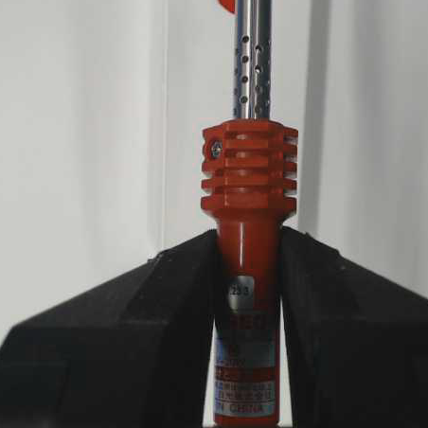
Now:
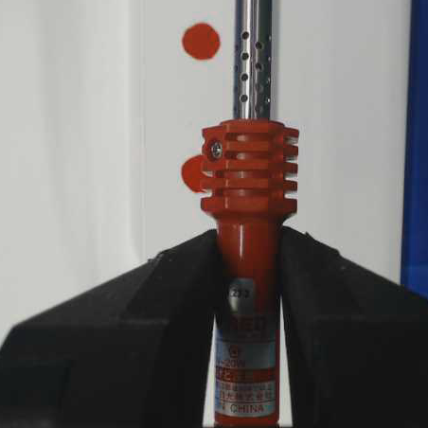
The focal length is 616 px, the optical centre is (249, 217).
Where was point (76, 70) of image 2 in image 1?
[75, 13]
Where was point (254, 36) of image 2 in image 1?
moved
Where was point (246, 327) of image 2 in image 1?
moved
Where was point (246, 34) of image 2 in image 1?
moved
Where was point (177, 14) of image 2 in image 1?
out of view
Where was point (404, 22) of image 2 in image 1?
out of view
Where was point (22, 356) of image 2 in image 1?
on the gripper
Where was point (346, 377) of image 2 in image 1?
on the gripper
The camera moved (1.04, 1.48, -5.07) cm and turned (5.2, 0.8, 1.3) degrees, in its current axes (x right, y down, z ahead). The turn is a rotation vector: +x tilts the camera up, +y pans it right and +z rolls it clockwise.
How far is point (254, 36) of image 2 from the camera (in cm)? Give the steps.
Match in image 1: it moved, so can't triangulate
Estimated depth ≈ 15.0 cm
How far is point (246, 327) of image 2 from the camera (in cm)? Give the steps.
Match in image 1: it moved, so can't triangulate
Estimated depth ≈ 14.5 cm
